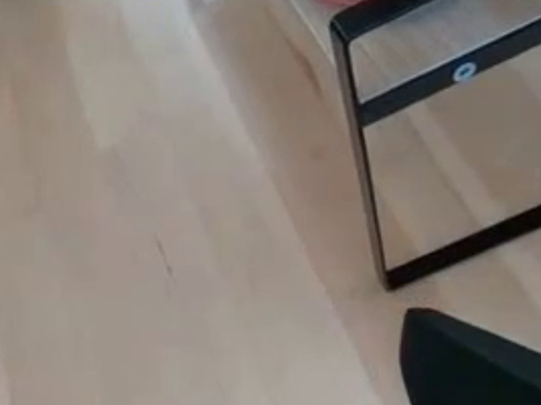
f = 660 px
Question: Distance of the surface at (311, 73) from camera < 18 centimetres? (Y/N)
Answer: N

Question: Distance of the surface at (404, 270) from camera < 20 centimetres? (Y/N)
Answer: N

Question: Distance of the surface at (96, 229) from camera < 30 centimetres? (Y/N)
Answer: N

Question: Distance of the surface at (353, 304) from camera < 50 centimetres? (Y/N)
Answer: Y

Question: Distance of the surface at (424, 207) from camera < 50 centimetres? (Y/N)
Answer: Y

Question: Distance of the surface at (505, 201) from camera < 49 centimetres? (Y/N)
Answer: Y

